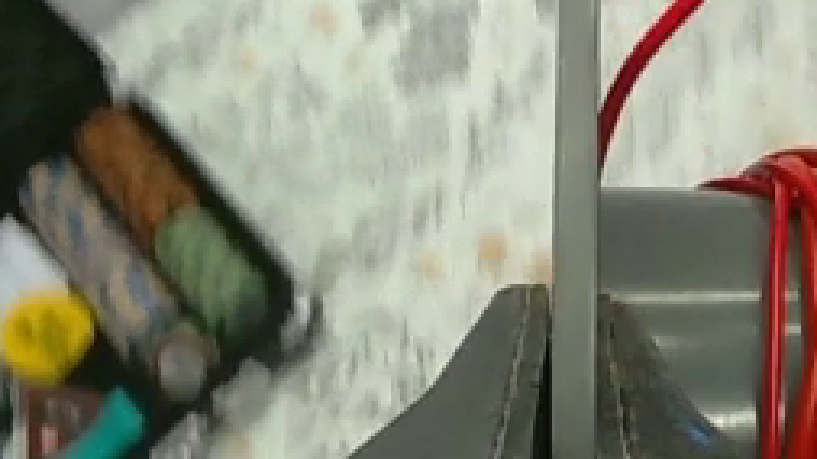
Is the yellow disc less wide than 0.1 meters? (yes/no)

yes

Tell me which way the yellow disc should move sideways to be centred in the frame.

right

